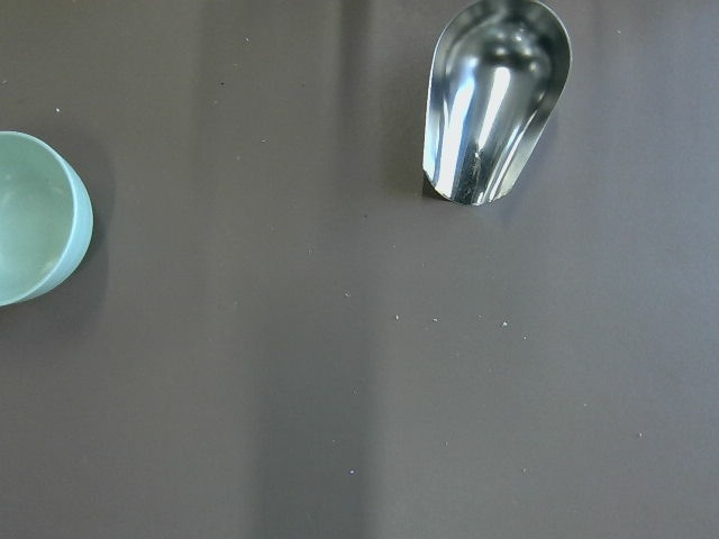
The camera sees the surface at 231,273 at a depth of 41.9 cm.
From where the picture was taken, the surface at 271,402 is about 40.5 cm away.
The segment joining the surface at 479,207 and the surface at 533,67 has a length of 10.9 cm.
